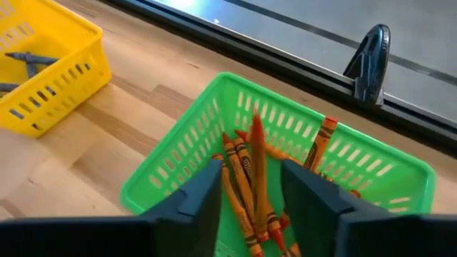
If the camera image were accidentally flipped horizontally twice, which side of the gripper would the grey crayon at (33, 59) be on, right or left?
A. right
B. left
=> B.
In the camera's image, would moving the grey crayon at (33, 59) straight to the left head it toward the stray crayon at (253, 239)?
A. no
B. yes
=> A.
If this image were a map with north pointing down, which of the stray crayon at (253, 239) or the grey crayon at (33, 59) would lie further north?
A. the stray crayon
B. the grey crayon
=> A.
